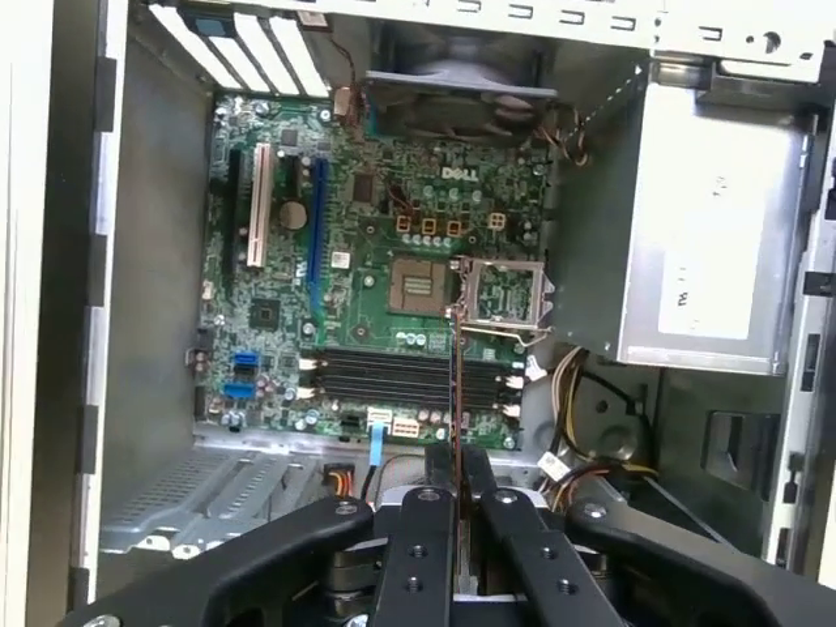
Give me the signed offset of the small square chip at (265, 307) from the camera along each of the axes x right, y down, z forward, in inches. -4.5, -0.4, 15.1
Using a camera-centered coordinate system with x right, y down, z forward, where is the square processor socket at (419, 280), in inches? 0.0, -1.1, 15.0
